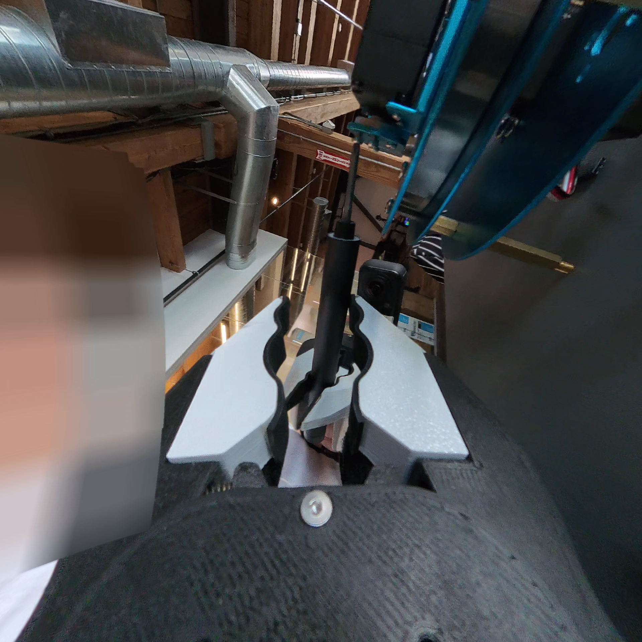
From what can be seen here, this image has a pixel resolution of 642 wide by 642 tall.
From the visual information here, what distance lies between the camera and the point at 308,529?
4.8 centimetres

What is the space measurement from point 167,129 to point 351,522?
2.774m

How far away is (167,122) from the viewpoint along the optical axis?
7.059ft

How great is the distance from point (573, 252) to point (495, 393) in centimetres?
6.6

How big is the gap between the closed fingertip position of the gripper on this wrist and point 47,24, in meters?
1.949

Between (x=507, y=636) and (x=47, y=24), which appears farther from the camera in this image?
(x=47, y=24)

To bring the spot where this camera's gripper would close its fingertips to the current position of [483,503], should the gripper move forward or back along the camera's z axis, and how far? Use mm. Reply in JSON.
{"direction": "back", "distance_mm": 99}

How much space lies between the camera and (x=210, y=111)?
2.486m

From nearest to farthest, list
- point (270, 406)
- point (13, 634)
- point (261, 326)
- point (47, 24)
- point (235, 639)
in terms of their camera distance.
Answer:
point (235, 639) < point (270, 406) < point (261, 326) < point (13, 634) < point (47, 24)

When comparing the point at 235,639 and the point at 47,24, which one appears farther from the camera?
the point at 47,24

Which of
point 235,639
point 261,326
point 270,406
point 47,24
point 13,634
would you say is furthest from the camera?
point 47,24

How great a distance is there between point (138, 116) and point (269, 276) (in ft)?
8.697

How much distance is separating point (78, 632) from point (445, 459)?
0.068 metres

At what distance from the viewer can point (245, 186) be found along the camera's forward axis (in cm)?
273.6

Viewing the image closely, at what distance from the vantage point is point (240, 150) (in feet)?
8.327

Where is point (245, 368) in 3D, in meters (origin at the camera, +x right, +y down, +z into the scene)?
(-0.024, 0.015, 0.087)

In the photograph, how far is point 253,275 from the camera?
3445mm

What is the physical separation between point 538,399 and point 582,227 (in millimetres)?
72

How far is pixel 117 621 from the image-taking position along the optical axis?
3.8 centimetres

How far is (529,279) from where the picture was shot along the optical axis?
0.129m

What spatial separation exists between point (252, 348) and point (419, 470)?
6.3 centimetres

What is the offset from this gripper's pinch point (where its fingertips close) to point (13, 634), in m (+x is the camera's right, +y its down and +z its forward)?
(-0.211, 0.230, 0.033)

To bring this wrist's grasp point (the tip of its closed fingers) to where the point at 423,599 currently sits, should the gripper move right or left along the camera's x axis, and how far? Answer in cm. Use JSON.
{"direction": "right", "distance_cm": 1.7}

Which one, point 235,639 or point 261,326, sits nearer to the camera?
point 235,639

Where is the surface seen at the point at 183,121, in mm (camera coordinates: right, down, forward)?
(-1146, -1664, 2243)

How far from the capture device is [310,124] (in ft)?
10.069

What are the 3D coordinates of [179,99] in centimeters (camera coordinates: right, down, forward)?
(-100.7, -156.8, 191.0)
